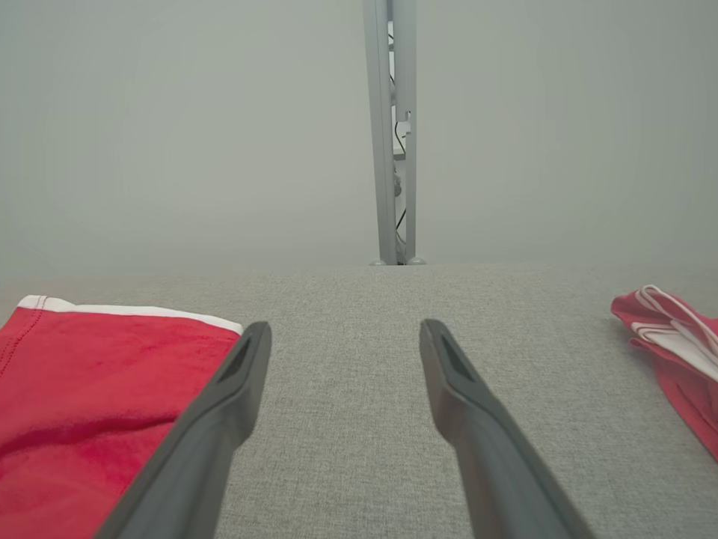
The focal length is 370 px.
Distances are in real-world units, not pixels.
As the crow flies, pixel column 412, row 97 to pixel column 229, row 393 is 63.3 cm.
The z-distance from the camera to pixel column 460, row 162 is 65.6 cm.
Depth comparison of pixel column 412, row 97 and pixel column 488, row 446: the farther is pixel column 412, row 97.
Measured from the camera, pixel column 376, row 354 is 27.2 cm away.
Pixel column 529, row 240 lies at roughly 70.1 cm from the camera.
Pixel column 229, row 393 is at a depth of 7.5 cm.
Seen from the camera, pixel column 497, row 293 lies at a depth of 35.2 cm.
